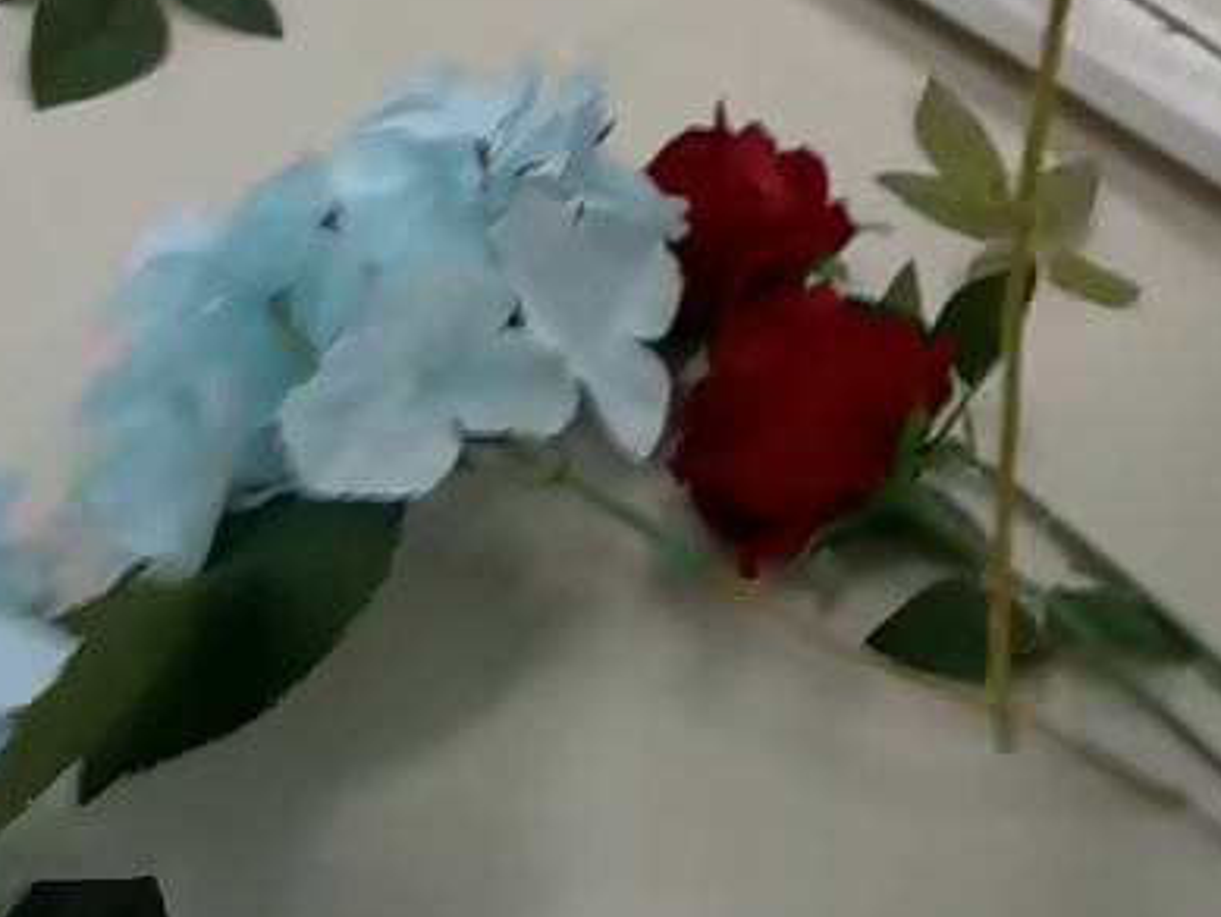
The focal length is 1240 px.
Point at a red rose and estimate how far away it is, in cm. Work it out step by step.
Pixel: (783, 422)
Edge pixels: (700, 511), (893, 318)
Apparent span = √((893 - 700)² + (511 - 318)²) = 273 px
Real span ≈ 8.1 cm
Distance from the camera = focal length · real span / apparent span = 1240 · 8.1 / 273 = 36.8 cm
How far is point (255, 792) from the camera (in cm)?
27.4
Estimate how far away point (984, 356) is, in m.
0.41
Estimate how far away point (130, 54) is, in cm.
43.6
